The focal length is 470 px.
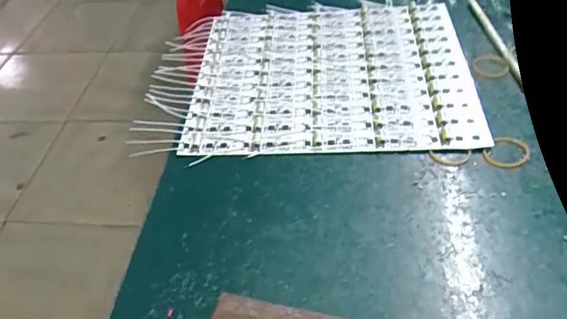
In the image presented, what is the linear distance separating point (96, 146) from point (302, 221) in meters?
1.221

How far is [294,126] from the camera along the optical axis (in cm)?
35.4

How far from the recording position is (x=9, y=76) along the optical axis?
6.460 ft

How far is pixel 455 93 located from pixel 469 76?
0.029 meters

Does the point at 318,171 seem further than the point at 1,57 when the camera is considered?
No

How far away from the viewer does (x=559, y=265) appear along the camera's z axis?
0.267m

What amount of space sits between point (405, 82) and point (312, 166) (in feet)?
0.360

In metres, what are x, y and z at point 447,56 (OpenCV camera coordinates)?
(0.137, -0.086, 0.393)

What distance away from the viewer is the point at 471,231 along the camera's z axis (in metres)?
0.287

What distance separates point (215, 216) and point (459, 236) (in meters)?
0.153

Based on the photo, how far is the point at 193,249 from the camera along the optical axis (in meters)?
0.296

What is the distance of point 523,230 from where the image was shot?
285 mm

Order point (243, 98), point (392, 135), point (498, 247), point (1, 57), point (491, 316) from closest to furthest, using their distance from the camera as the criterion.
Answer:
point (491, 316) → point (498, 247) → point (392, 135) → point (243, 98) → point (1, 57)

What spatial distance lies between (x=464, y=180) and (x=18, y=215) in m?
1.317

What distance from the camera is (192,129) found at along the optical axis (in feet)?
1.184

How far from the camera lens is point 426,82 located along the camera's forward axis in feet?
1.210

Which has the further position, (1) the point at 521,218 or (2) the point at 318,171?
(2) the point at 318,171

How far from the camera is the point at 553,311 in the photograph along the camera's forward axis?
251 mm

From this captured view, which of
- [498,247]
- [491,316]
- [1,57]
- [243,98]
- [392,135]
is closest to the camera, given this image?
[491,316]

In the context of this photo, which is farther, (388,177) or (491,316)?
(388,177)

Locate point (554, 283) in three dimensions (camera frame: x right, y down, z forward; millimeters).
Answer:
(150, 68, 261)

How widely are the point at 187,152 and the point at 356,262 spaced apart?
150 mm

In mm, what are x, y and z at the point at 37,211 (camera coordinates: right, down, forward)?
(-667, 140, 1280)
